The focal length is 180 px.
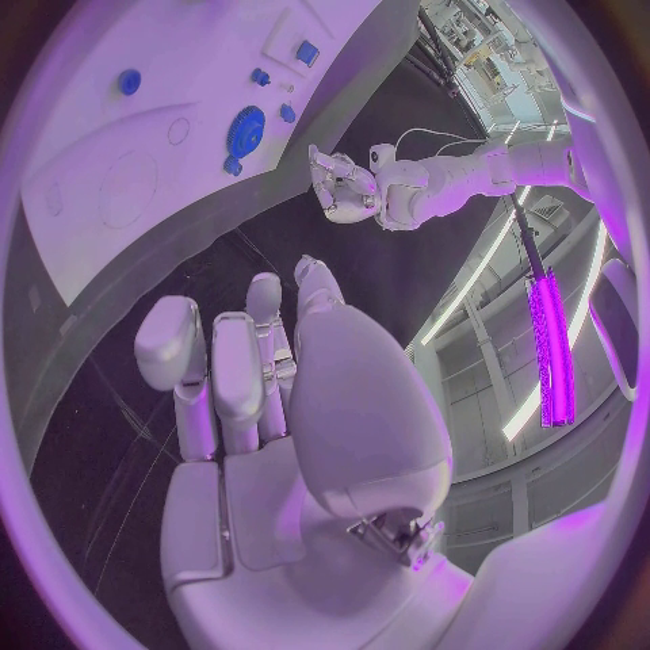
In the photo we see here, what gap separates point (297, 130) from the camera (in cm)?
28.7

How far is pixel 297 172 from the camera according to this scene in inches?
18.09

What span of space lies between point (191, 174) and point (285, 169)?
0.939 feet

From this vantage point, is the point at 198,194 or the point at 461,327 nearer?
the point at 198,194

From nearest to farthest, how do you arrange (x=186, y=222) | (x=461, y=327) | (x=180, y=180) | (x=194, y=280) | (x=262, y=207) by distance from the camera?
1. (x=180, y=180)
2. (x=186, y=222)
3. (x=262, y=207)
4. (x=194, y=280)
5. (x=461, y=327)

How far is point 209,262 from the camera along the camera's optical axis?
2.453ft

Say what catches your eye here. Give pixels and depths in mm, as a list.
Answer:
- gear (244, 133): 167 mm

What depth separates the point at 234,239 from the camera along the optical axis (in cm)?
85.0

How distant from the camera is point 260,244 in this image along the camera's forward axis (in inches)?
36.07

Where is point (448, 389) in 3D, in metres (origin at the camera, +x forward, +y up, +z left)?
(2.215, -0.764, -1.903)

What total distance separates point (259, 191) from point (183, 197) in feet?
0.716

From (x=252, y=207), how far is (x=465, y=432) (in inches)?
107.94

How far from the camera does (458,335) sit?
221.4cm

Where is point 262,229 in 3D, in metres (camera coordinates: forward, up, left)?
(0.877, 0.394, 0.295)

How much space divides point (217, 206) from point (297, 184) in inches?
14.33

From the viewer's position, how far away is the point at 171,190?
0.144 m

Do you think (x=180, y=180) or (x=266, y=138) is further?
(x=266, y=138)

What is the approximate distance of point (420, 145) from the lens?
0.534 m
